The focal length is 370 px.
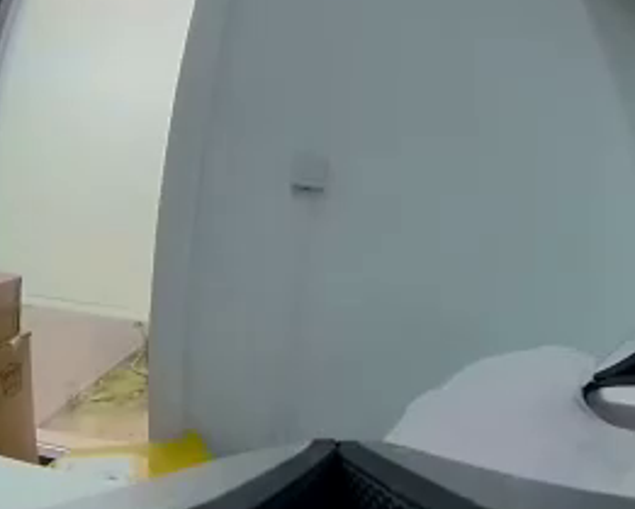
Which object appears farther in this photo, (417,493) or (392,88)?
(392,88)

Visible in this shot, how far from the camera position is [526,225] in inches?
40.16

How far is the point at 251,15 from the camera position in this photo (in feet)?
2.98

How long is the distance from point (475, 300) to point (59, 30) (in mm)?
1773

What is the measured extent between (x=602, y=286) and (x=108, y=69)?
1.91 metres

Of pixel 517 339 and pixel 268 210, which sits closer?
pixel 268 210

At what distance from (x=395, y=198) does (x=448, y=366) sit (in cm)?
50.4

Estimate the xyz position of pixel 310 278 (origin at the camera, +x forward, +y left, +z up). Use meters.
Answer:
(0.941, 0.019, -0.062)

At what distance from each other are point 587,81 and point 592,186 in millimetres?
380

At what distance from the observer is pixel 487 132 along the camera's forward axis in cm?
99.8

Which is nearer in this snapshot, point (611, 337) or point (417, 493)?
point (417, 493)

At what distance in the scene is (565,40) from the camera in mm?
1036

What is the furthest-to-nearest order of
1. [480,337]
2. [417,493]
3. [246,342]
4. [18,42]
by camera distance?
1. [18,42]
2. [480,337]
3. [246,342]
4. [417,493]

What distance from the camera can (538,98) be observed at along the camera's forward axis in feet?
3.35

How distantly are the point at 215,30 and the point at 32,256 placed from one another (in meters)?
1.02

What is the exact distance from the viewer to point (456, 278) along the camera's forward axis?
0.99 metres

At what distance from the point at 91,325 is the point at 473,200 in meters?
1.33

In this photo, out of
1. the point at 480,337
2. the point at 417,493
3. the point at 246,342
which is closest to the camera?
the point at 417,493

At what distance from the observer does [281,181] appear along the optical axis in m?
0.93

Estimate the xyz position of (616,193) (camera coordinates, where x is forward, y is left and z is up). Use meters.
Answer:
(1.072, -1.049, 0.222)

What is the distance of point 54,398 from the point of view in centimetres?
119.4

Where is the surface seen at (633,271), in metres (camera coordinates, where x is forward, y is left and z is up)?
(1.091, -1.152, -0.055)

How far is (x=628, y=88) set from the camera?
1.08 metres
